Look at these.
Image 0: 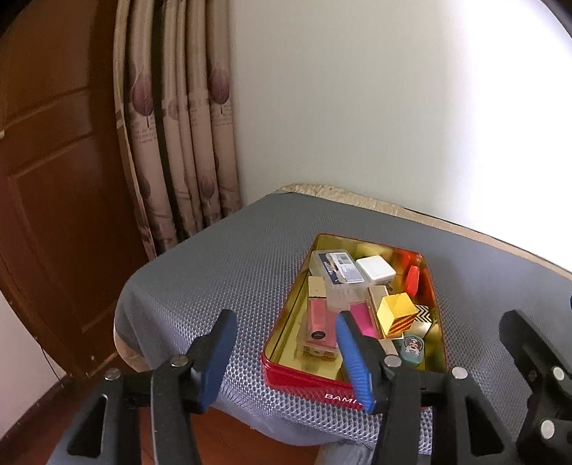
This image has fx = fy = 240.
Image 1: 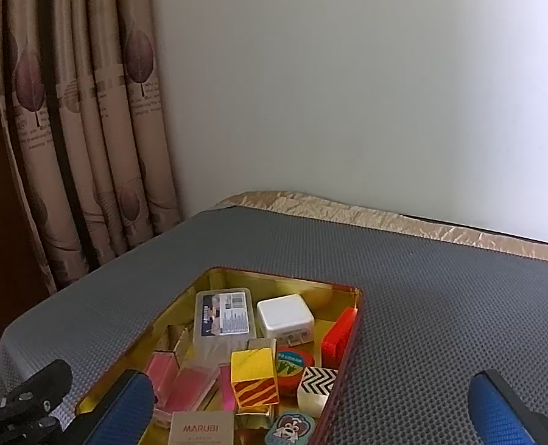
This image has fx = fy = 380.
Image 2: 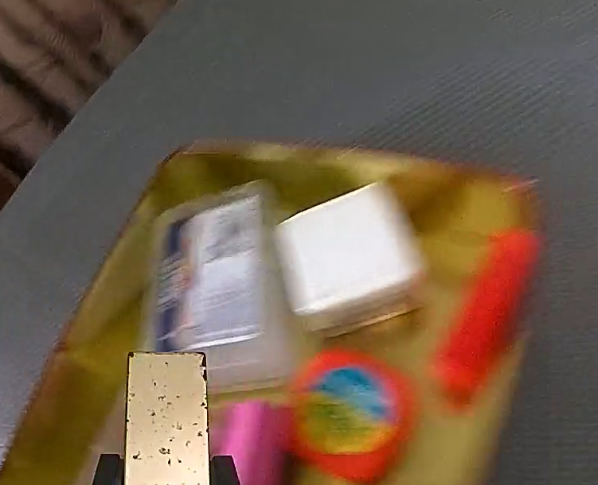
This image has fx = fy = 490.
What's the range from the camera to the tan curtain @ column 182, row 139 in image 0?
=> 66.9 centimeters
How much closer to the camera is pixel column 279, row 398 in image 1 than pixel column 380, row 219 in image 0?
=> 25.2 centimeters
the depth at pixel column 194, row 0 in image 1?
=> 72.9 centimeters
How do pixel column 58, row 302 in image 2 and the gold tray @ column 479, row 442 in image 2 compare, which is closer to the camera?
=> the gold tray @ column 479, row 442 in image 2
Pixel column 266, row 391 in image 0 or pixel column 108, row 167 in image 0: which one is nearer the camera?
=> pixel column 266, row 391 in image 0
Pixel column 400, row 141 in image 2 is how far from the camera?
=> 27.2 centimeters
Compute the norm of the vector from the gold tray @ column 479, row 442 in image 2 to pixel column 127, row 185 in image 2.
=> 30.8 centimeters
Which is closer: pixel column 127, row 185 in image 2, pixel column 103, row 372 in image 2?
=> pixel column 103, row 372 in image 2
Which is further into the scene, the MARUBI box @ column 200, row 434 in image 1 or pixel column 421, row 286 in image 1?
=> pixel column 421, row 286 in image 1
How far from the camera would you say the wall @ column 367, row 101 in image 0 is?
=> 55.6 centimeters
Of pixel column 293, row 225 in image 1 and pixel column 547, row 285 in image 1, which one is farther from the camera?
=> pixel column 293, row 225 in image 1
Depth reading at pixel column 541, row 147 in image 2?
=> 22.3 centimeters
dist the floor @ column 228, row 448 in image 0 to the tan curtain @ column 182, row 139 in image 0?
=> 98.2 centimeters
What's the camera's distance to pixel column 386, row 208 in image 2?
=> 21.4 centimeters
